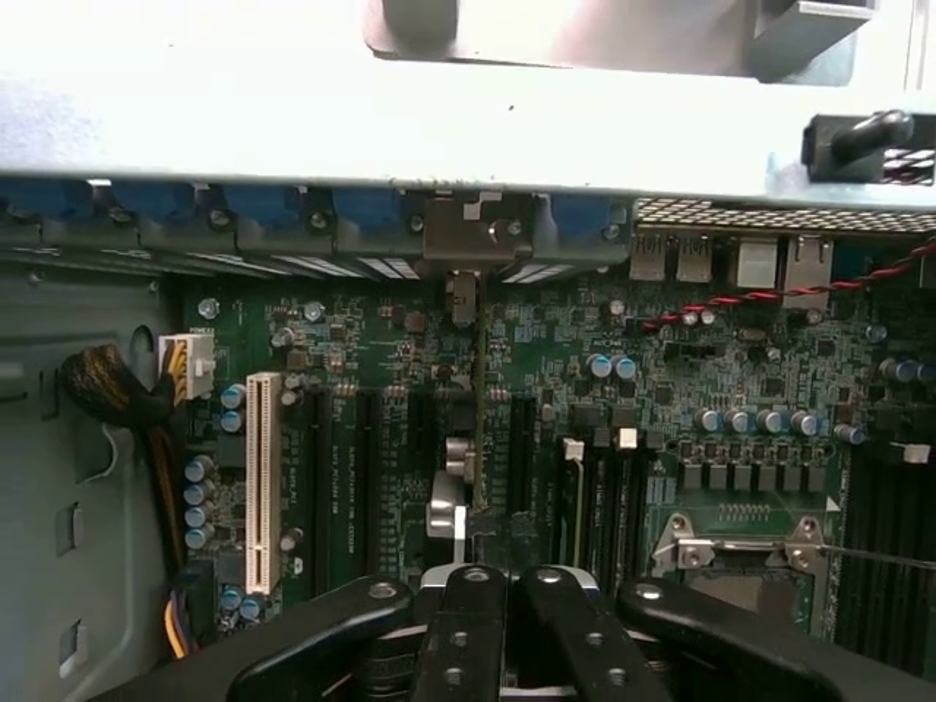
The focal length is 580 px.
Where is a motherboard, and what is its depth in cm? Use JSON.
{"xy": [606, 445], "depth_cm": 21.7}
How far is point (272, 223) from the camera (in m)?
0.116
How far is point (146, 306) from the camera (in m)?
0.214
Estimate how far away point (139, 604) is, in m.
0.214
